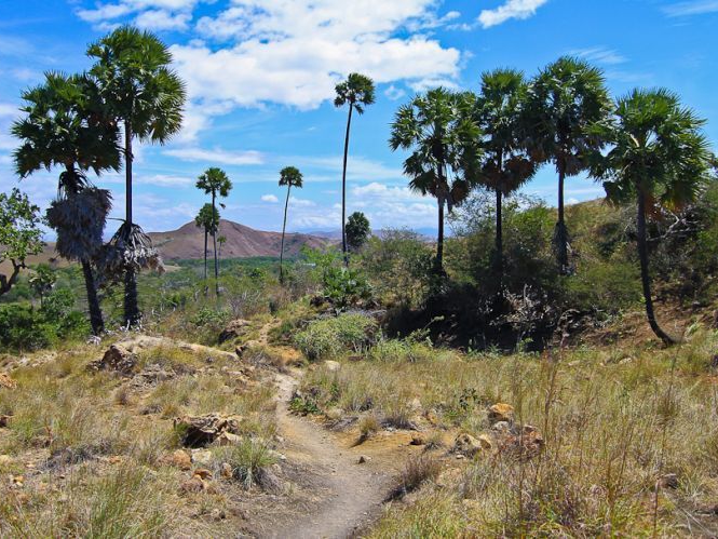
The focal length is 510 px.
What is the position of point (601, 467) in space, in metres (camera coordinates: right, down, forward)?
(1.72, 1.40, 3.60)

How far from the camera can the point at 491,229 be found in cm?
2469

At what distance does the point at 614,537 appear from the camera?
2.96m

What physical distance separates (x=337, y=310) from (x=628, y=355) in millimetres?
11571

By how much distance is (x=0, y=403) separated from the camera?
26.1 feet

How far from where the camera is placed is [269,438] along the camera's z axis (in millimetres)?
6584

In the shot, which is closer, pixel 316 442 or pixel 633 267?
pixel 316 442

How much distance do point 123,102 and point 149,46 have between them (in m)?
2.35

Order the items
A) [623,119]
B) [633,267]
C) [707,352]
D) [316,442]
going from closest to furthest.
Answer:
[316,442], [707,352], [623,119], [633,267]

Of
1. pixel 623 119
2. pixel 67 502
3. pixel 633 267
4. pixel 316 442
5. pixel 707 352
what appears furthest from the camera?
pixel 633 267

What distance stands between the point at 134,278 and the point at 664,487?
17.8 meters

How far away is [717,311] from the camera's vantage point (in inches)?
678

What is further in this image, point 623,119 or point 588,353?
point 623,119

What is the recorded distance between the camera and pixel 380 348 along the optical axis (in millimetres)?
14746

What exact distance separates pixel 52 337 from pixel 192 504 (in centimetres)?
1803

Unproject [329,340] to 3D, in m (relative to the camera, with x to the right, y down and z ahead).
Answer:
(-0.95, 2.34, 16.90)

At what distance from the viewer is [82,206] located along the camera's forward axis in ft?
56.7

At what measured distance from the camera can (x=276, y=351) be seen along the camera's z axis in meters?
16.1

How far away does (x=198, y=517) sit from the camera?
4315 millimetres

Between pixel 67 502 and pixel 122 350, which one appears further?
pixel 122 350

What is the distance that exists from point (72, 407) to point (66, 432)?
4.36 ft

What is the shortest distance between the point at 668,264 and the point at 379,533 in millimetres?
22150

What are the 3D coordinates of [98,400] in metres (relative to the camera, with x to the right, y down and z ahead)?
(-4.23, 2.13, 8.47)
